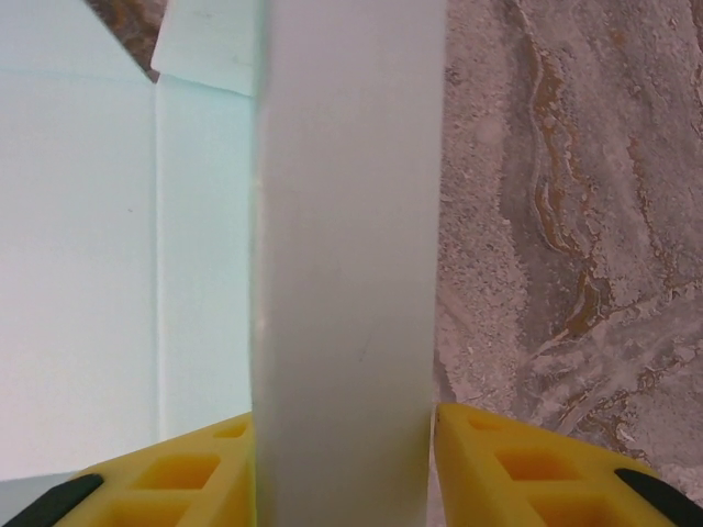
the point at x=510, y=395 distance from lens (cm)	19
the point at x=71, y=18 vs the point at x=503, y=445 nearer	point at x=503, y=445
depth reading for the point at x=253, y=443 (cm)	7
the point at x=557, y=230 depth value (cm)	19
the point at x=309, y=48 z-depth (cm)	8
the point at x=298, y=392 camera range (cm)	8
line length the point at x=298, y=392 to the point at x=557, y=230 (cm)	16
